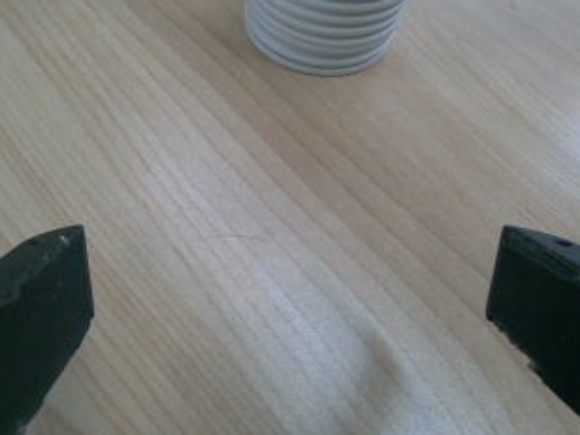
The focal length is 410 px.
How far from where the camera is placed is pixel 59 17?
18.3 centimetres

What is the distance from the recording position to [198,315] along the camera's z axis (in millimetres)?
126

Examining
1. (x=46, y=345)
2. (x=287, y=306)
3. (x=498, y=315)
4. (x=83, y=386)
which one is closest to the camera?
(x=46, y=345)

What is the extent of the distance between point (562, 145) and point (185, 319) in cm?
17.2

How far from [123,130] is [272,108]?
0.062 metres

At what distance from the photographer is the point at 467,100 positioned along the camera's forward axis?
192mm

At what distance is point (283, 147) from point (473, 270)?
0.082 m

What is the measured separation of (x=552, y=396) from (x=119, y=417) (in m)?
0.128

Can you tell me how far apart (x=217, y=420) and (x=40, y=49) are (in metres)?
0.170

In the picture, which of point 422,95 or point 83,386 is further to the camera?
point 422,95

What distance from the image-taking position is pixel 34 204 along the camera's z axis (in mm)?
135

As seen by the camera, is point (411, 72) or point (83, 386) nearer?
point (83, 386)

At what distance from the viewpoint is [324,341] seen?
12.8cm

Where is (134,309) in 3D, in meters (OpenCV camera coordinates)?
(-0.048, 0.029, 0.124)

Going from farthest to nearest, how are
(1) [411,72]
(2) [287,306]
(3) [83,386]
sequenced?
(1) [411,72] > (2) [287,306] > (3) [83,386]

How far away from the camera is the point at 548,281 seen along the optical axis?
0.077m

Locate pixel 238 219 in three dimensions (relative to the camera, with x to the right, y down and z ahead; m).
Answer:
(-0.019, 0.001, 0.145)

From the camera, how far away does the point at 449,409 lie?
0.409ft

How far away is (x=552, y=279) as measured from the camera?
7.7cm

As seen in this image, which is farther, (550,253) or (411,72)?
(411,72)

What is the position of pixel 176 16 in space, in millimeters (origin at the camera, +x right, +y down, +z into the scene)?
(-56, -98, 194)

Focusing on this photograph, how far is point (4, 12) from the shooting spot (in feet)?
0.591
